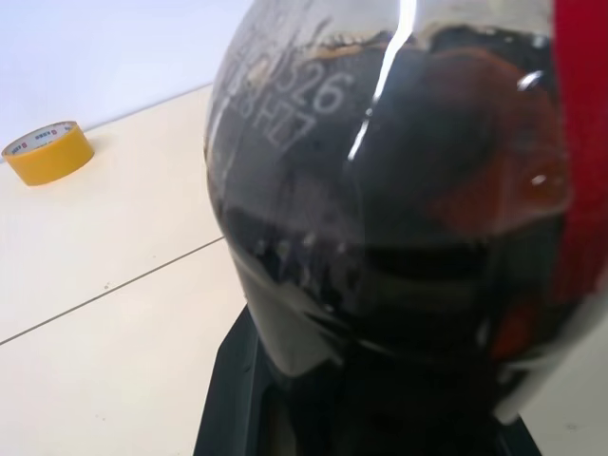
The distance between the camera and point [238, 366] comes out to 7 centimeters.
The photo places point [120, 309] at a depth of 25 centimeters.
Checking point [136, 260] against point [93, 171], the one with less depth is point [136, 260].
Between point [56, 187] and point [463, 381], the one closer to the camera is point [463, 381].
